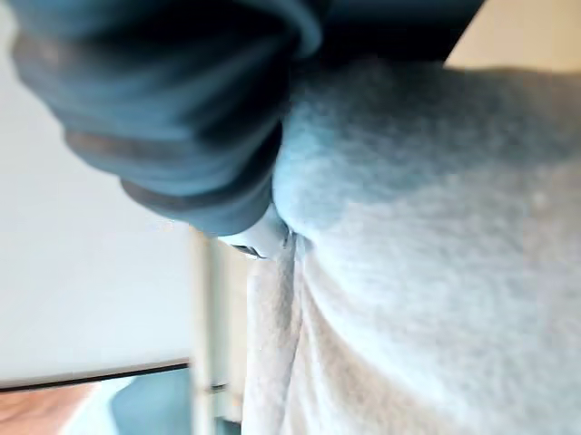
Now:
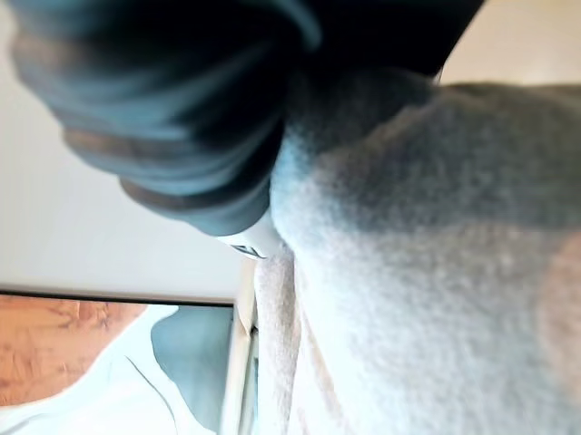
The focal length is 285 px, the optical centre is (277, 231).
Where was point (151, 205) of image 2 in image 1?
on the gripper
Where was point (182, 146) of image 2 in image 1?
on the gripper
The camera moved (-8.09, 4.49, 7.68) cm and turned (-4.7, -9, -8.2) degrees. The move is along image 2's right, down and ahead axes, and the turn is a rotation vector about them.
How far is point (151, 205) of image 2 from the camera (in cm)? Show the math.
Match in image 1: it moves with the camera, so can't triangulate
Depth: about 7.1 cm
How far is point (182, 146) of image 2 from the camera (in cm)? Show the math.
Match in image 1: it moves with the camera, so can't triangulate
Depth: about 5.0 cm
